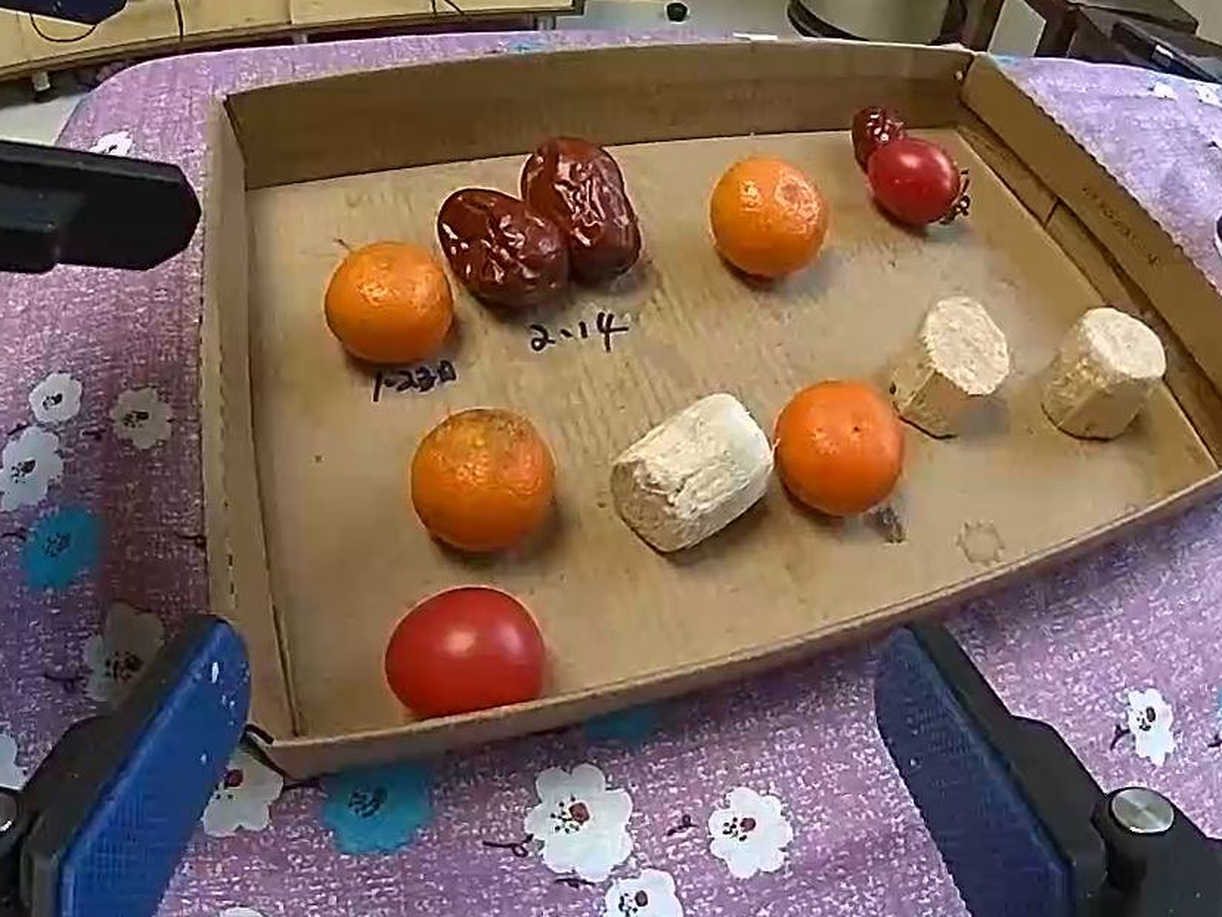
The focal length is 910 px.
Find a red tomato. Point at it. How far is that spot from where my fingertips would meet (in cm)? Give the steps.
Where the fingertips would meet: at (564, 630), depth ≈ 12.9 cm
Red tomato: at (462, 651), depth ≈ 17.1 cm
Ahead = object depth - fingertip depth = 17.1 - 12.9 = 4.2 cm
Right of the fingertips ≈ -1.9 cm
Down from the fingertips ≈ 1.7 cm
Total distance = √(ahead² + right² + down²) = √(4.2² + (-1.9)² + 1.7²) = 4.9 cm
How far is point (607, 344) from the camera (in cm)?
25.4
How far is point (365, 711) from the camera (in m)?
0.18
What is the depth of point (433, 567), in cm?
20.9
